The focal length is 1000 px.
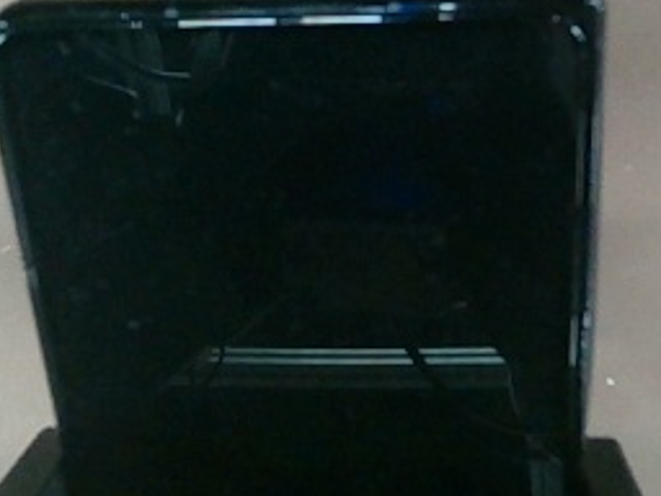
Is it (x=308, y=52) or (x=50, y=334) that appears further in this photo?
(x=50, y=334)

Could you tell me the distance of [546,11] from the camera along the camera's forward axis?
108 mm

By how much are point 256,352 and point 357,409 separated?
0.051 ft

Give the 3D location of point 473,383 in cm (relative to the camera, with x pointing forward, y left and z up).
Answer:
(13.2, -1.9, -1.7)

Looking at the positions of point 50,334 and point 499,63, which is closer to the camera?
point 499,63

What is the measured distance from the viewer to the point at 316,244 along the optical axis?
0.125m

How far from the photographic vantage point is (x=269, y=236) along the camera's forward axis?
0.125 meters

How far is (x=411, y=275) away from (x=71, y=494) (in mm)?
61

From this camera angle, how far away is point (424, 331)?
129mm

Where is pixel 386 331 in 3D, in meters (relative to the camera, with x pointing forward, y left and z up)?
(0.130, -0.007, -0.010)

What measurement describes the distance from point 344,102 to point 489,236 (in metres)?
0.025

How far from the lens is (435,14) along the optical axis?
0.360 feet

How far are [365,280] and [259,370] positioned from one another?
1.9cm

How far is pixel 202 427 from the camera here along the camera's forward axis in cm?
13.9

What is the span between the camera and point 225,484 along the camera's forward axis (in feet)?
0.470

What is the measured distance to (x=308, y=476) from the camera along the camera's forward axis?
0.141 metres

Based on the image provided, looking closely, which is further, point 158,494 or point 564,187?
point 158,494

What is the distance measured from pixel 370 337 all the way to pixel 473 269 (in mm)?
16

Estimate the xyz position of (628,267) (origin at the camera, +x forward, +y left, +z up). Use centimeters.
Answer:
(22.8, -6.9, -0.4)

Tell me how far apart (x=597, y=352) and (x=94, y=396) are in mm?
140

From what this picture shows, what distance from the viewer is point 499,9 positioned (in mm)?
109
